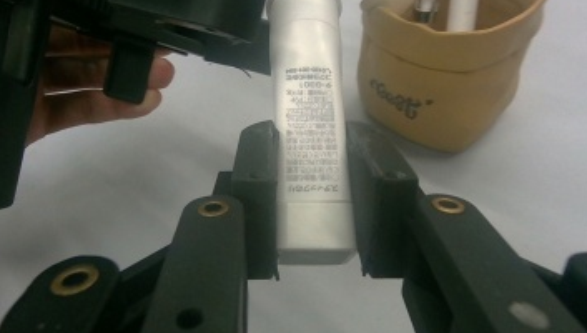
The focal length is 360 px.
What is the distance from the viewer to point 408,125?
19.2 cm

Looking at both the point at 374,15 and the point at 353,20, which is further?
the point at 353,20

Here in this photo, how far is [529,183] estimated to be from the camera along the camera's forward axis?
0.591 ft

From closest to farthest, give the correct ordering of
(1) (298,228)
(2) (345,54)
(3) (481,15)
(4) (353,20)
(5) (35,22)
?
(1) (298,228), (5) (35,22), (3) (481,15), (2) (345,54), (4) (353,20)

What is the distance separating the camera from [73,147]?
26.7cm

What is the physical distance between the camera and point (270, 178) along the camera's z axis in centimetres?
6.7

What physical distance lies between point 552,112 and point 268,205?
203 mm

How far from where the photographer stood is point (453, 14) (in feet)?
0.570

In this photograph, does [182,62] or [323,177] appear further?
[182,62]

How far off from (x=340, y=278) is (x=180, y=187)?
11.3 cm

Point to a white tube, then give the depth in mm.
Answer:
[310, 122], 88 mm

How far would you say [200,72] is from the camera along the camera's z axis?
0.958ft

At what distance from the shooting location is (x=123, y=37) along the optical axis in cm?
15.8

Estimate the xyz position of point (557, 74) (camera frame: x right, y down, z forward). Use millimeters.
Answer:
(158, -55, 217)

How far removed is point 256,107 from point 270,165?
0.189 m

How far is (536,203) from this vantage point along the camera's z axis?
0.173 m

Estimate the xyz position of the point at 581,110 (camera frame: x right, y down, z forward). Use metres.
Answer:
(0.156, -0.030, 0.198)

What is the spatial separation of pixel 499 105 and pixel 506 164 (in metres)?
0.031

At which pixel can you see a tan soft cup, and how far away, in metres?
(449, 80), 0.159 metres
